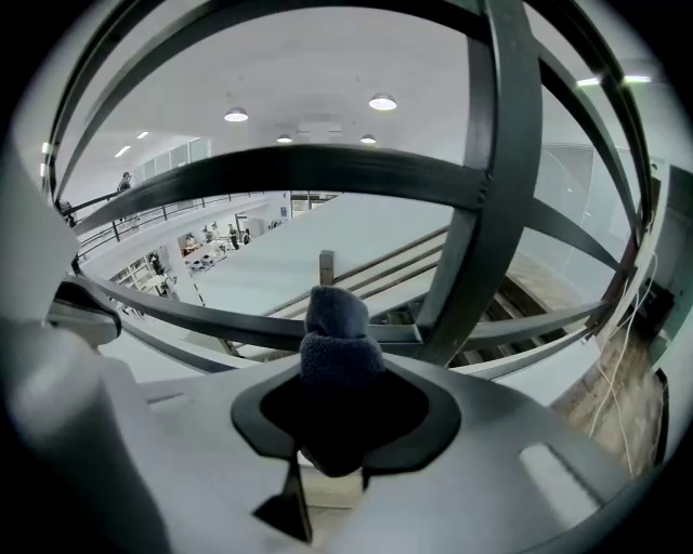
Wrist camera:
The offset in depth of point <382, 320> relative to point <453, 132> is -0.31 m.
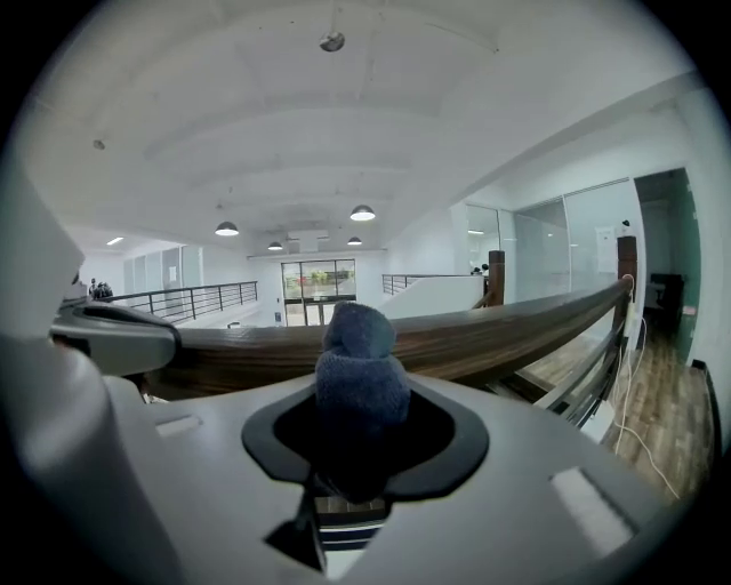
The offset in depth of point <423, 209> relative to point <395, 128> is 0.87 m.
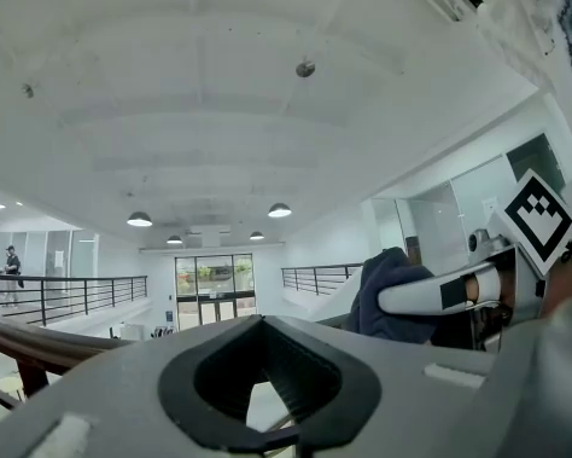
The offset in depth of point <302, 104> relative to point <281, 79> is 0.54 m.
